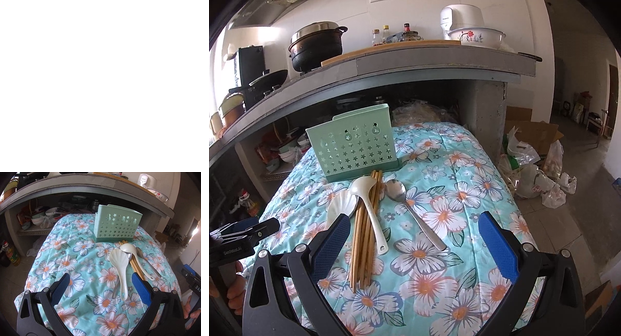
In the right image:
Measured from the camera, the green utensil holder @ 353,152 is 0.325 m away.
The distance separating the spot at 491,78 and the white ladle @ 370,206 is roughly 0.547 m.
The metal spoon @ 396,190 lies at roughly 0.294 m from the camera.
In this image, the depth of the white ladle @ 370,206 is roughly 0.250 m.
